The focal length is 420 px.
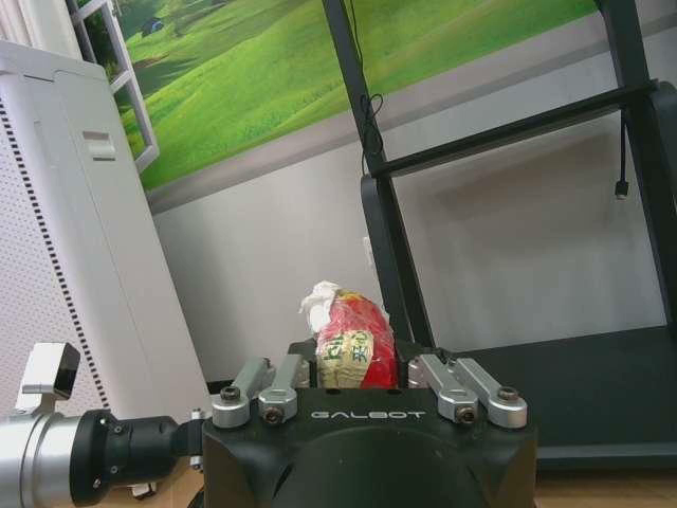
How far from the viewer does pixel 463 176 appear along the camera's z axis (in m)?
1.01

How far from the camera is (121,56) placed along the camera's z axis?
4.362 feet

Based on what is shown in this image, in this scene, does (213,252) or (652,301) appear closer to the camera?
(652,301)

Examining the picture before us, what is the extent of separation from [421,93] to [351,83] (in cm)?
19.2

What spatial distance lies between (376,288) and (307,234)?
0.25 metres

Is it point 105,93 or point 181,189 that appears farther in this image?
point 181,189

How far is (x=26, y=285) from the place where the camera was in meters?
0.91

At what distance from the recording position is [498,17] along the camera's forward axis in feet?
3.00

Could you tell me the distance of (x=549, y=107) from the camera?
2.999 ft

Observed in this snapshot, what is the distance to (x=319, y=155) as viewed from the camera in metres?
1.15

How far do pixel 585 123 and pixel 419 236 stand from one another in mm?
447

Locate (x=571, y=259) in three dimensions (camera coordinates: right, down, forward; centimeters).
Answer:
(55.8, 0.3, 96.5)

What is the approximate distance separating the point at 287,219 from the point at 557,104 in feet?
2.44

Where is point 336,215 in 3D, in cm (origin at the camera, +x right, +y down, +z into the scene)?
(0.9, -12.1, 116.5)

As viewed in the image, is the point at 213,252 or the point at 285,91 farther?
the point at 213,252

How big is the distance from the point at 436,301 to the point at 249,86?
0.80m

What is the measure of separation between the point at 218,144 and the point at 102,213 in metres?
0.43

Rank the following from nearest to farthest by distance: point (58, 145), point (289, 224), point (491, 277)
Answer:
point (58, 145)
point (491, 277)
point (289, 224)

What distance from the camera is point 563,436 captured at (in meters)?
0.65

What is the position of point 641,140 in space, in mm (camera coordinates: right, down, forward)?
(583, -224, 776)

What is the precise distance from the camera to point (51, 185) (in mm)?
870

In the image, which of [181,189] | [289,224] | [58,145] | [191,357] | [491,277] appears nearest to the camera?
[58,145]

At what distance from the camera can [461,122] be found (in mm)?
991
